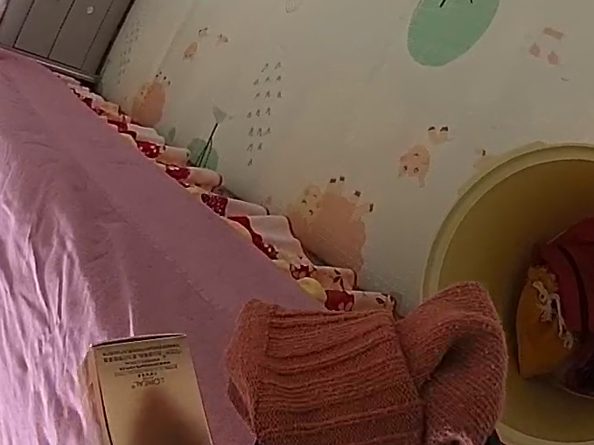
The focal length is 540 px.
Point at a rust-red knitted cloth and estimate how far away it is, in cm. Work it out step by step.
Pixel: (374, 411)
Opposite edges: (246, 421), (502, 399)
Size in the image = √((502 − 246)² + (421 − 399)²) = 257 px
Real size ≈ 5.1 cm
Distance = focal length × real size / size in the image = 540 × 5.1 / 257 = 10.7 cm
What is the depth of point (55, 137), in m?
0.72
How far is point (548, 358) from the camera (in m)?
0.64
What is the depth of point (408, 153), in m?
0.86
